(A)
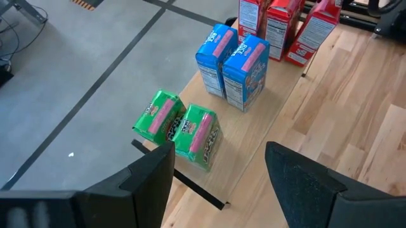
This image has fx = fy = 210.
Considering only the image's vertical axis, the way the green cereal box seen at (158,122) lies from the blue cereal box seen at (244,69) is down.
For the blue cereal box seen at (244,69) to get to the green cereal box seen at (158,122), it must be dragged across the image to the left.
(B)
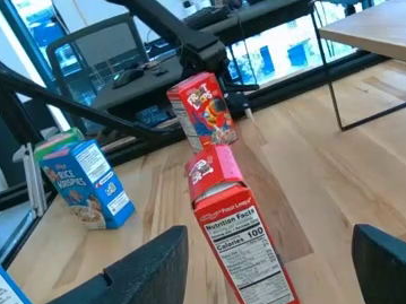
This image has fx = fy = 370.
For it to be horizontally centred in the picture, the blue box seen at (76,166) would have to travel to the right.
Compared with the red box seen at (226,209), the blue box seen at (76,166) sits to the left in the photo.
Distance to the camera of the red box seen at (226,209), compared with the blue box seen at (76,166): closer.
